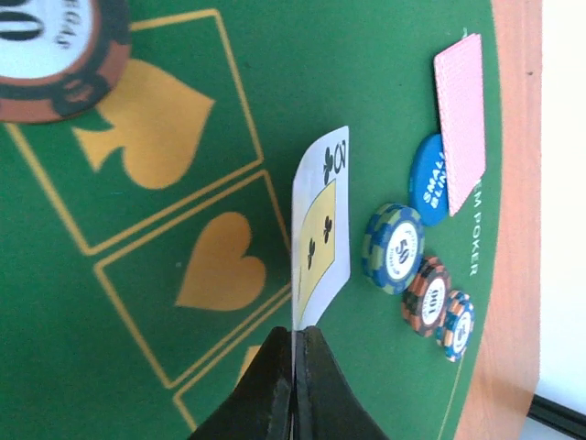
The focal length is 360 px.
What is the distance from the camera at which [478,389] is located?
32.4cm

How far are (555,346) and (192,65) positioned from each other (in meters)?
0.60

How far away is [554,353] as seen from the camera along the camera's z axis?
0.50 m

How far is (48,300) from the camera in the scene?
76mm

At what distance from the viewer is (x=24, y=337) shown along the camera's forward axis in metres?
0.07

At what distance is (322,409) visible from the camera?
0.189 feet

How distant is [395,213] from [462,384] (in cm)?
20.7

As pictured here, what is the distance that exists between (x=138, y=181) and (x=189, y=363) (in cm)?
5.4

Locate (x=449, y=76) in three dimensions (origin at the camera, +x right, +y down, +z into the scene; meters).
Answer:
(0.080, -0.073, 0.183)

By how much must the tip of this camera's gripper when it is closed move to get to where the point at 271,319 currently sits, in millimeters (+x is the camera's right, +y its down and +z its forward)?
(-9, 1, 29)

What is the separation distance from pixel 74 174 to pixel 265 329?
3.01 inches

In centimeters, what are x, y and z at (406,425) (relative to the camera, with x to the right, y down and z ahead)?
(7.0, 12.8, 22.0)

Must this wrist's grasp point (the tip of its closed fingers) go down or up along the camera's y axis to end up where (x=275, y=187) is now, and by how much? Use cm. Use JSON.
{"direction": "up", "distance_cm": 4.4}

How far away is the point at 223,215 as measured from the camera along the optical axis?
10.5 cm

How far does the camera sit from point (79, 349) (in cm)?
8.2

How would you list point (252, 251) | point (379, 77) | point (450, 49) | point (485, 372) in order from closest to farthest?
point (252, 251), point (379, 77), point (450, 49), point (485, 372)

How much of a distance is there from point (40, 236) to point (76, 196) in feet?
0.04

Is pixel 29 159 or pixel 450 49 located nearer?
pixel 29 159

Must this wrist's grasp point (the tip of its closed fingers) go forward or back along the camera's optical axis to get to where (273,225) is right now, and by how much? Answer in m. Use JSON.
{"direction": "forward", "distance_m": 0.023}

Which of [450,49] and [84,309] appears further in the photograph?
[450,49]

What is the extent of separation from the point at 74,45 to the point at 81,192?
3.0cm

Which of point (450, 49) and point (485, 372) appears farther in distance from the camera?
point (485, 372)

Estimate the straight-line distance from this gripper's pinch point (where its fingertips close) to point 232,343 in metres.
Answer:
0.03

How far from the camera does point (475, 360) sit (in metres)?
0.30

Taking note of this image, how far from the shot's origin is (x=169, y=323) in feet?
0.32

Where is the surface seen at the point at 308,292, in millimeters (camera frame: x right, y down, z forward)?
(5, 25, 123)

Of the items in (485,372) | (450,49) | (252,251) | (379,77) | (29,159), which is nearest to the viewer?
(29,159)
